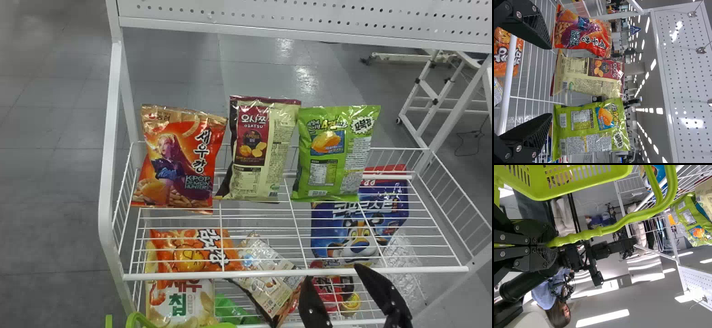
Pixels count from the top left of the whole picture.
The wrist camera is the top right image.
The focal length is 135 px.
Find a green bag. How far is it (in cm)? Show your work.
Position in the image: (591, 129)
Endpoints: (553, 132), (626, 123)
Apparent size = √((626 - 553)² + (132 - 123)²) = 74 px
Actual size ≈ 22.4 cm
Depth = focal length · actual size / apparent size = 135 · 22.4 / 74 = 40.9 cm
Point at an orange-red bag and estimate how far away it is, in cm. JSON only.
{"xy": [583, 33], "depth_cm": 45.1}
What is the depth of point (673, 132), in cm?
41.2
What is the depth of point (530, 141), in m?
0.10
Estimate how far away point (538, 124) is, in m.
0.12
